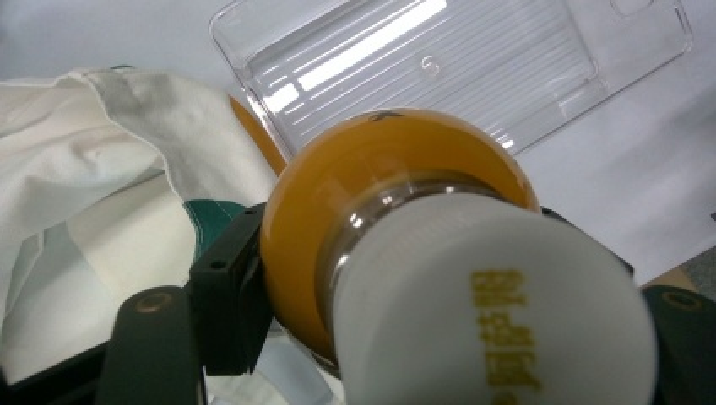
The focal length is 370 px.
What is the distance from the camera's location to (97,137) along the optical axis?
7.80 inches

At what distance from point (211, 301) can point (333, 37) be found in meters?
0.24

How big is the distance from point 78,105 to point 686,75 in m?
0.46

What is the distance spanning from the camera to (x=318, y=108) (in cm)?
28.3

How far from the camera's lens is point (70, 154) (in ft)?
0.62

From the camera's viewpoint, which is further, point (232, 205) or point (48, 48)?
point (48, 48)

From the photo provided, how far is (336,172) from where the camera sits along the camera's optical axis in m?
0.08

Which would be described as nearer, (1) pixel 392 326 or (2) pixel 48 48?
(1) pixel 392 326

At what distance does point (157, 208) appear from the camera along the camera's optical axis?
0.28 meters

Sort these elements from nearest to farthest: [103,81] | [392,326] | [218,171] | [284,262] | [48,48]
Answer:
[392,326] < [284,262] < [103,81] < [218,171] < [48,48]

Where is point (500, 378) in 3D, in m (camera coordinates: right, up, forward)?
(0.021, -0.025, 0.053)

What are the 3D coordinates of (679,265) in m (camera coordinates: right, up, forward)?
(0.296, -0.058, 0.335)

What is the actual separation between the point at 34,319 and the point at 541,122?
1.411 feet

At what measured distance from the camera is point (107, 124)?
0.684ft

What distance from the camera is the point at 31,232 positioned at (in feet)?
0.67

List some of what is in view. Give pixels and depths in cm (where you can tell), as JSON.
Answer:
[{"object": "clear plastic tray", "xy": [471, 51]}, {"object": "cloth bag", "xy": [93, 169], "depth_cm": 19.5}, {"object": "amber bottle", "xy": [372, 203]}]

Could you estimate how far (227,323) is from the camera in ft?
0.27

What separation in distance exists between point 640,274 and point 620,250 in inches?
1.25
